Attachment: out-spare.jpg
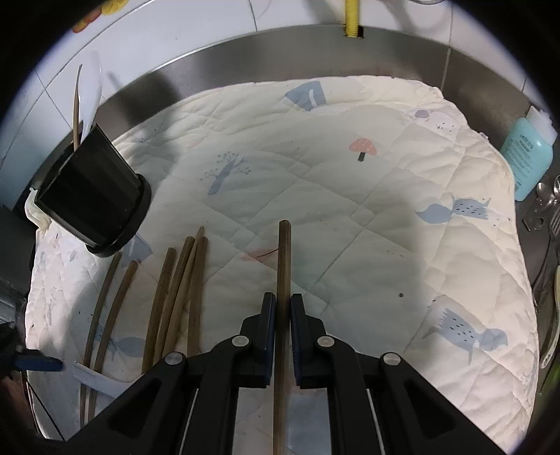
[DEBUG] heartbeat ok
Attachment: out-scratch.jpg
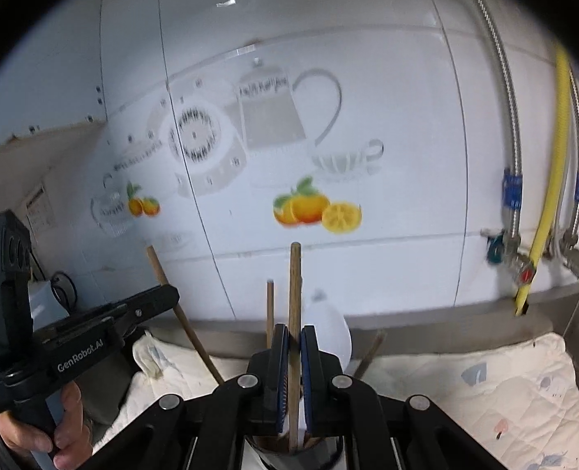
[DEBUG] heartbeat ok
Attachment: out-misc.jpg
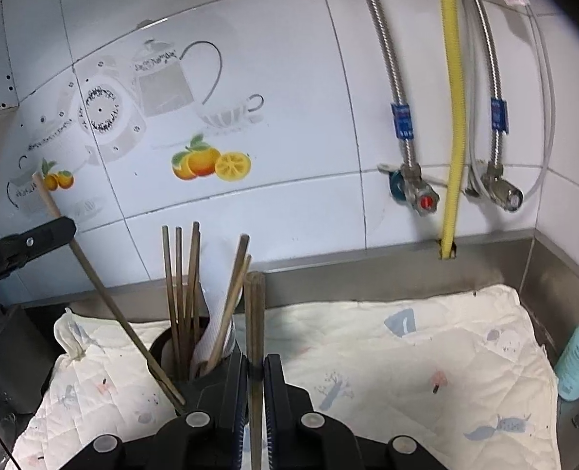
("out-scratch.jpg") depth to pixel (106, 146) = 295 millimetres.
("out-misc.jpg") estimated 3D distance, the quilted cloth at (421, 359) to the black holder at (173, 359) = 319 millimetres.
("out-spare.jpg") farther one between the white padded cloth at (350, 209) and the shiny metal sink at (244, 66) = The shiny metal sink.
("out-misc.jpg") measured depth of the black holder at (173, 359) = 315 millimetres.
